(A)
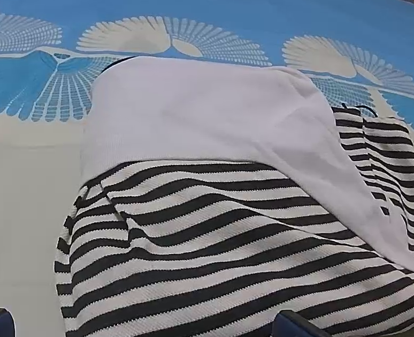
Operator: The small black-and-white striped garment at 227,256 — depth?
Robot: 24.3 cm
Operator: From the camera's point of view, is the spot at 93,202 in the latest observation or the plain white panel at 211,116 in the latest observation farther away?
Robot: the plain white panel at 211,116 in the latest observation
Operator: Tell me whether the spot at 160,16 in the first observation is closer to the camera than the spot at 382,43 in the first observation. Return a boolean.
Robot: true
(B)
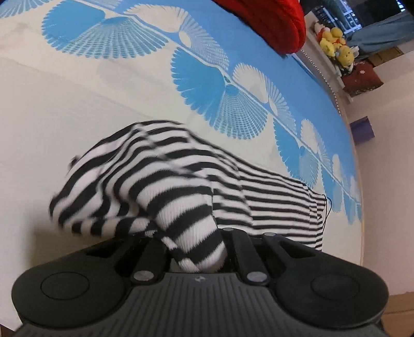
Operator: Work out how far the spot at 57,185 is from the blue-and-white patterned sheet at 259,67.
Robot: 59.5 cm
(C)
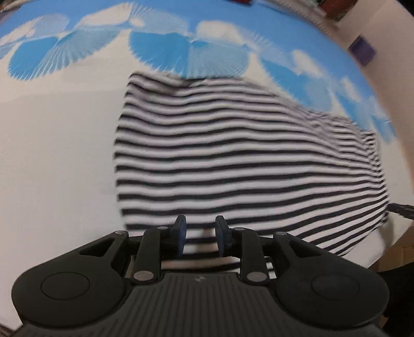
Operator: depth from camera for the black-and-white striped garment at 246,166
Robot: 25.4 cm
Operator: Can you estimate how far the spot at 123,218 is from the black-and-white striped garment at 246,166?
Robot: 16.7 cm
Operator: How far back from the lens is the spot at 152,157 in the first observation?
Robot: 27.6 cm
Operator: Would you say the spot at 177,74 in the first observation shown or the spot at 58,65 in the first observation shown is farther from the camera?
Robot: the spot at 58,65 in the first observation shown
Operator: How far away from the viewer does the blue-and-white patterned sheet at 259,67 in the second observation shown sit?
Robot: 51.8 cm
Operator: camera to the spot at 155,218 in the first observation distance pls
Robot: 24.3 cm
